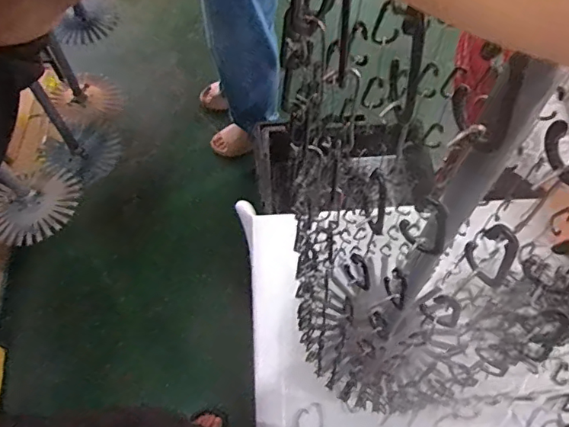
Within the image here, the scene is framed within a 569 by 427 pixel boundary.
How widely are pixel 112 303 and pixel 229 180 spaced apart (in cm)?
56.3

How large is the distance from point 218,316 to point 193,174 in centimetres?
49.3

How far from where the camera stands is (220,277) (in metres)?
1.656

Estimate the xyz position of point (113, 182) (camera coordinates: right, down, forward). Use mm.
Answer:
(-592, -107, 1682)

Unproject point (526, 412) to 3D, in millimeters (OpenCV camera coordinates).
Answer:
(355, 292, 751)

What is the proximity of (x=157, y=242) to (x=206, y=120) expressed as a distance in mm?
452

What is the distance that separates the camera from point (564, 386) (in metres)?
0.765

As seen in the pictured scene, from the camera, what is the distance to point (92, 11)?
1.413m

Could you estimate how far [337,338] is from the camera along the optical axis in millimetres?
675

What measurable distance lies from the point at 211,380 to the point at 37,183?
2.834 ft

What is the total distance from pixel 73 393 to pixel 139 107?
3.273ft

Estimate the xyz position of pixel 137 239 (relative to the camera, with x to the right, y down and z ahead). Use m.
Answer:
(-0.492, 0.088, 1.633)

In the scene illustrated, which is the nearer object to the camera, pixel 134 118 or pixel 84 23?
pixel 84 23

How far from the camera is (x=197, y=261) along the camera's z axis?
5.423 ft

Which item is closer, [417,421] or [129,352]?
[417,421]

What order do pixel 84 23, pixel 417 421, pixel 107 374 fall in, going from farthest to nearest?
pixel 107 374 > pixel 84 23 > pixel 417 421

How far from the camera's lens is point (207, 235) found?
65.59 inches

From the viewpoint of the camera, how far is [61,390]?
1504mm

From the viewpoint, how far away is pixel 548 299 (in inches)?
32.50

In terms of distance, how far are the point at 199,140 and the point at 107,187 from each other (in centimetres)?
35.4

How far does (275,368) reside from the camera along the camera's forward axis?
774mm

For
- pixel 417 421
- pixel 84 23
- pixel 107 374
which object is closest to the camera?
pixel 417 421

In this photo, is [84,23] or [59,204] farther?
[84,23]
